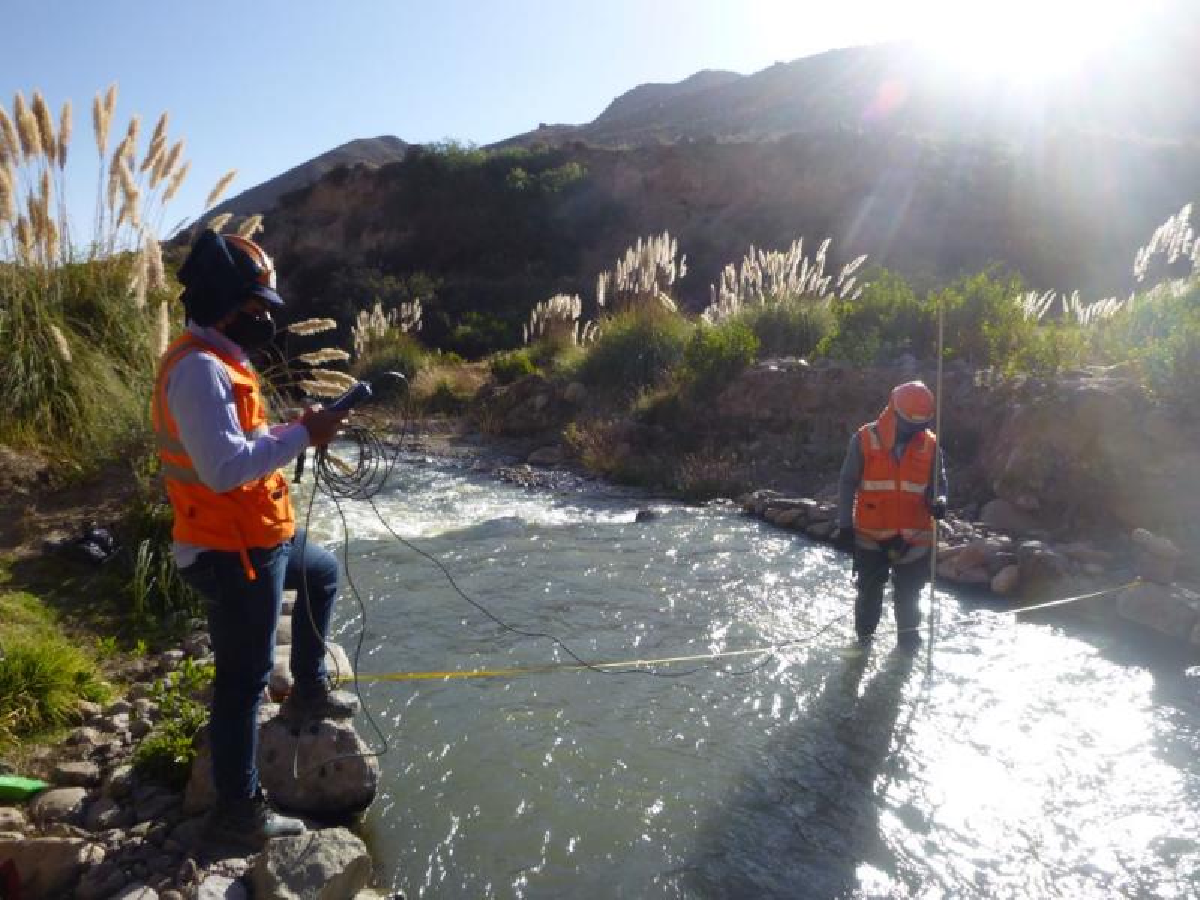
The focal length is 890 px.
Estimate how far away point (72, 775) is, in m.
3.461
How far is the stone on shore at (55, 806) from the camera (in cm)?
325.4
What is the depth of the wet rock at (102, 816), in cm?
322.2
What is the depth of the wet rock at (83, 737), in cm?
374.0
